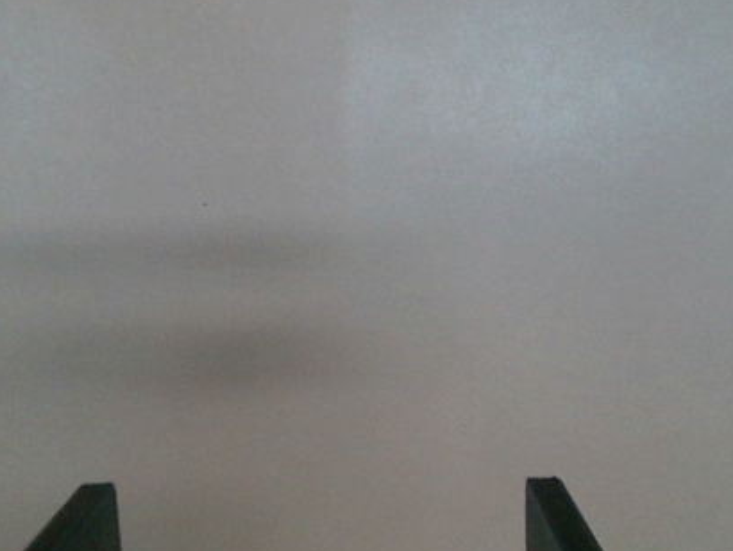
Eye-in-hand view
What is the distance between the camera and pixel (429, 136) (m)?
0.531 m.
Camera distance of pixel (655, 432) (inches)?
22.5 in.
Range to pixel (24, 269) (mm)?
554 mm.
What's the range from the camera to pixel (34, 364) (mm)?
569 mm.
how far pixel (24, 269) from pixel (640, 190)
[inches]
19.4 in.
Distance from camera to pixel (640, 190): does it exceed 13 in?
Yep.
